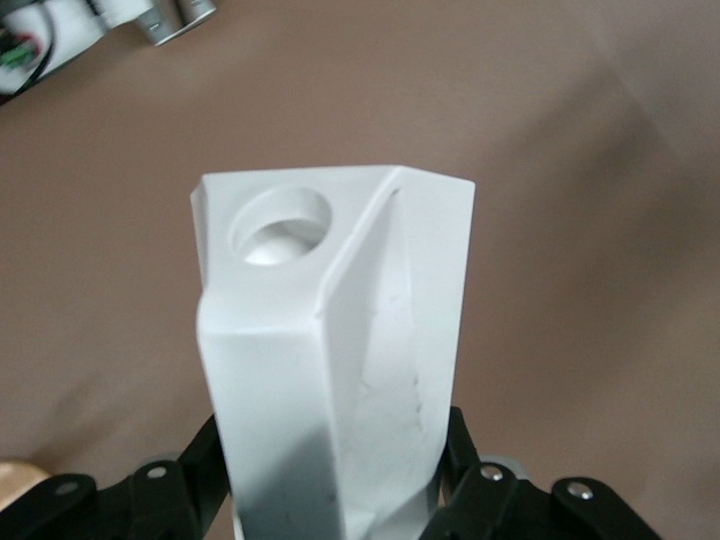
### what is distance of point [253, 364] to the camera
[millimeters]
85 mm

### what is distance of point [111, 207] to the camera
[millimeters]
503 mm

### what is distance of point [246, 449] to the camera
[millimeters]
95 mm

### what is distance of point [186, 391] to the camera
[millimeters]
502 mm

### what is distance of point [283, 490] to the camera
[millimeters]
100 mm

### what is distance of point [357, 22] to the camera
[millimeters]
565 mm

